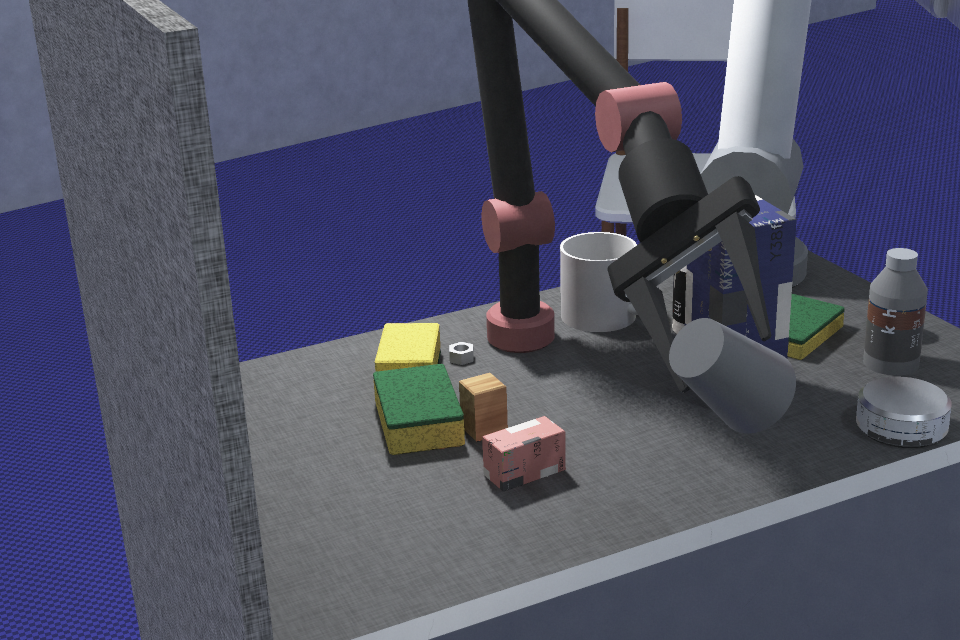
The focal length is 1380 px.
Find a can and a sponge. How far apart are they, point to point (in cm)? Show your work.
Can: at (903, 412), depth ≈ 127.5 cm
Sponge: at (418, 409), depth ≈ 131.5 cm
Difference in the image plane ≈ 45.1 cm
Depth difference = 131.5 - 127.5 = 4.0 cm
Distance = √(difference in the image plane² + depth difference²) = √(45.1² + 4.0²) = 45.3 cm
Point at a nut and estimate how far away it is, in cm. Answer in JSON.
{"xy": [461, 353], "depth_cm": 146.5}
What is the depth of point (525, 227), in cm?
143.7
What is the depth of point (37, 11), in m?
1.238
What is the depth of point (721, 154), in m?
1.561
